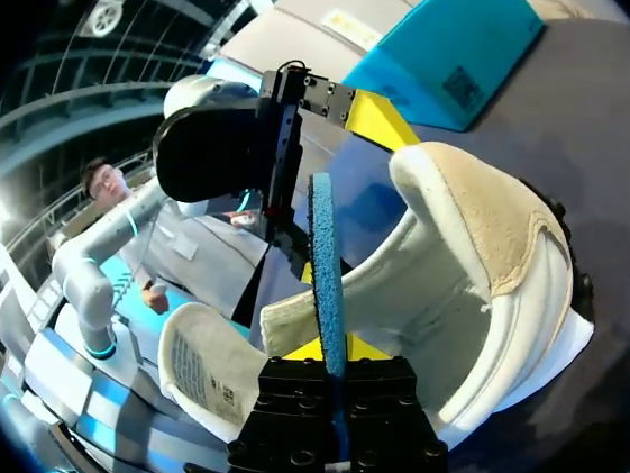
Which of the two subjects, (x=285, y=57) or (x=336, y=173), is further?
(x=285, y=57)

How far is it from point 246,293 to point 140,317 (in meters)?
1.813

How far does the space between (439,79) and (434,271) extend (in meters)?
0.217

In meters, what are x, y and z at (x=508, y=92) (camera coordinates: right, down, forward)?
(0.218, -0.176, 0.168)

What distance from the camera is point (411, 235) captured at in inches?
3.91

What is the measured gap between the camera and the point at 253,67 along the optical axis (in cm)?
143.1

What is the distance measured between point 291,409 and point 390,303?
8.2cm

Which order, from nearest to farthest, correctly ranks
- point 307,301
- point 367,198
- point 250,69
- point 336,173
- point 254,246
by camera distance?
1. point 307,301
2. point 367,198
3. point 336,173
4. point 254,246
5. point 250,69

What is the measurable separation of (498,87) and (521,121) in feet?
0.289

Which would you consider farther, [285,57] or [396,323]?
[285,57]

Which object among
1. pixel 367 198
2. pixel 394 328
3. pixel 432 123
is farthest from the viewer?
pixel 367 198

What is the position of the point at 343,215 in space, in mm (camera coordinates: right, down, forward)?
(52, -40, 439)

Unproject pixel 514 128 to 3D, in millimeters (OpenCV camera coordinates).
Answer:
(188, -109, 149)

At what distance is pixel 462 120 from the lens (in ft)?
0.691

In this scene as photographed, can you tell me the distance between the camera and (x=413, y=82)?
7.98 inches

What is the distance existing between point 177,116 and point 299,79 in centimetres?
8.0

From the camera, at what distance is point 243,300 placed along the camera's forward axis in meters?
0.916

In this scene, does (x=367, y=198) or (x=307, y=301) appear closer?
(x=307, y=301)

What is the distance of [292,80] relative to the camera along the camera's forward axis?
0.385ft

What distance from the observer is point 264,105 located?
0.449 feet

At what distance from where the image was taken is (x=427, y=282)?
0.114 metres

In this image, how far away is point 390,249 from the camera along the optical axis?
0.348ft

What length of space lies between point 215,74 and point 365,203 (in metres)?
1.745
